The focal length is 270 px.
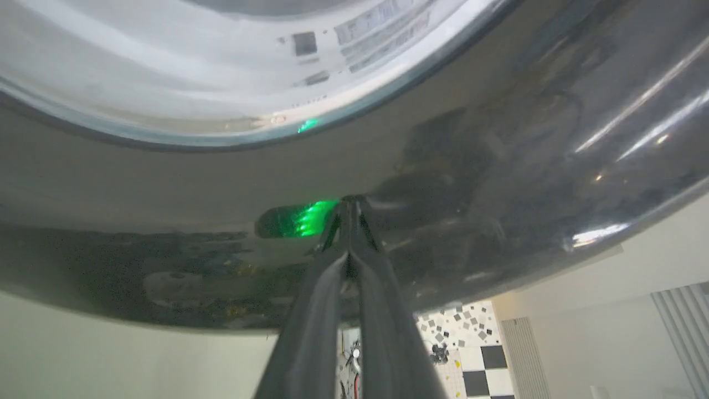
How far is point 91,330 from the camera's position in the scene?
0.473m

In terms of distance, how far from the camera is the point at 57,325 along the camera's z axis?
0.418 m
